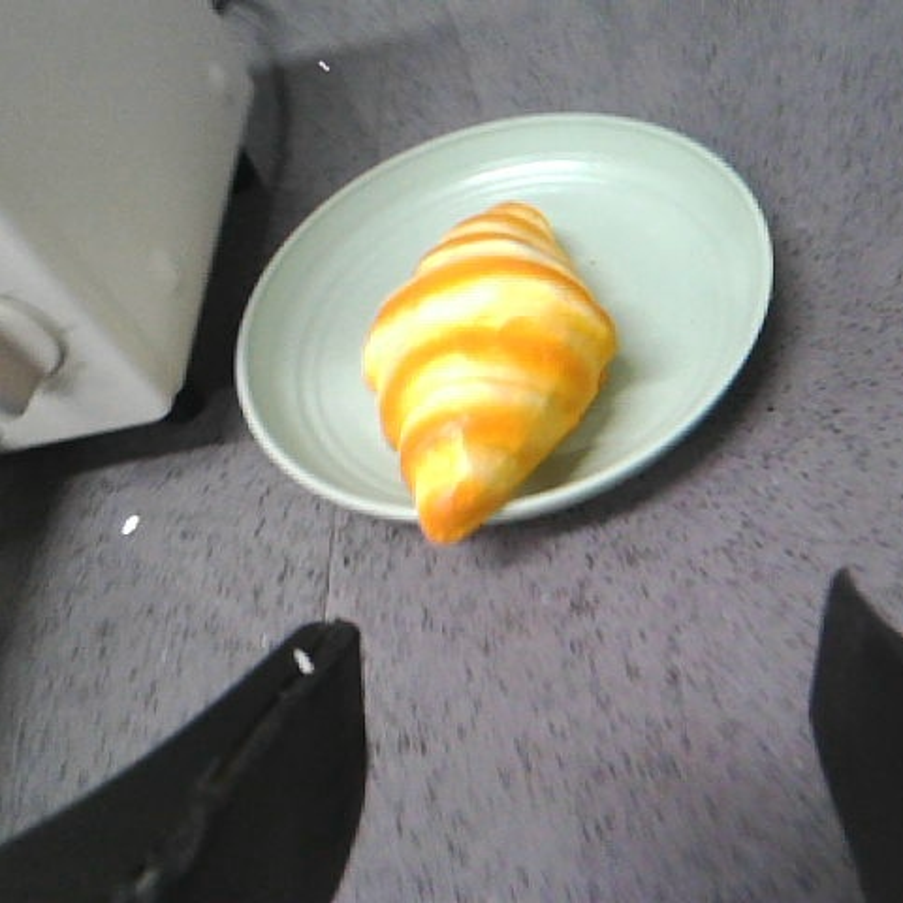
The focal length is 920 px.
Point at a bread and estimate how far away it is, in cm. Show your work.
Position in the image: (491, 347)
Opposite edges: (395, 448), (572, 272)
Apparent size = √((572 - 395)² + (448 - 272)²) = 250 px
Physical size ≈ 7.8 cm
Depth = focal length × physical size / apparent size = 920 × 7.8 / 250 = 28.7 cm
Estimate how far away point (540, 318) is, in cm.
27.9
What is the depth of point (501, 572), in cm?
29.6
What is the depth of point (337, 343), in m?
0.364
